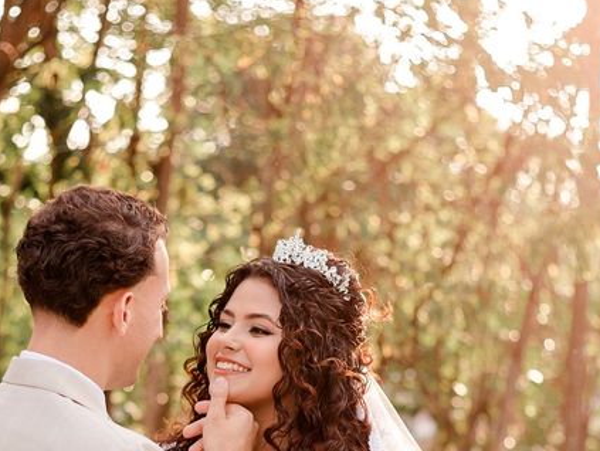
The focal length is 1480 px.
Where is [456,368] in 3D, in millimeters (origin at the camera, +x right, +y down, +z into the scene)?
(780, 713, 7416)

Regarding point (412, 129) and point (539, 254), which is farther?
point (412, 129)

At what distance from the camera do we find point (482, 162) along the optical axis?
643cm

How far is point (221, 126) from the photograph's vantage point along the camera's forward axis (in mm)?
6925

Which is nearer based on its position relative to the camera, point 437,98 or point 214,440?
point 214,440

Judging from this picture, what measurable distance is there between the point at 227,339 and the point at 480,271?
3.74 meters

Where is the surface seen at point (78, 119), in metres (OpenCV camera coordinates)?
(-0.80, -0.38, 5.33)

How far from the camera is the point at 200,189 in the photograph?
772 centimetres

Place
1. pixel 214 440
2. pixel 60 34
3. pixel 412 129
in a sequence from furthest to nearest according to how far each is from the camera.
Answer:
pixel 412 129 → pixel 60 34 → pixel 214 440

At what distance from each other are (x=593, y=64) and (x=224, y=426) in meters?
2.49

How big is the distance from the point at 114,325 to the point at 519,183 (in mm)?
4222

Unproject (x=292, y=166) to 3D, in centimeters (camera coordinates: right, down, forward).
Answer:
(-3, -25, 629)

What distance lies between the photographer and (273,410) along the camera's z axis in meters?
3.16

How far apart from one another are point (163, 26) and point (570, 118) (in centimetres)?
185

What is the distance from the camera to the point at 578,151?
185 inches

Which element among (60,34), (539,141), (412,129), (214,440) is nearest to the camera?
(214,440)

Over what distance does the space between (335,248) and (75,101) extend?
1782 mm

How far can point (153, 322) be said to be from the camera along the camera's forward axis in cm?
244

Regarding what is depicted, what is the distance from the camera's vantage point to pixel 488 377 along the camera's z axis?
7589 mm

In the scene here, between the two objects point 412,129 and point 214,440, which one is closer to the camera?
point 214,440

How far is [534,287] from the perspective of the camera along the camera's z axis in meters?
6.28

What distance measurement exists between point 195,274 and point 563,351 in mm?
1929

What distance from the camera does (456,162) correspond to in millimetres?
6742
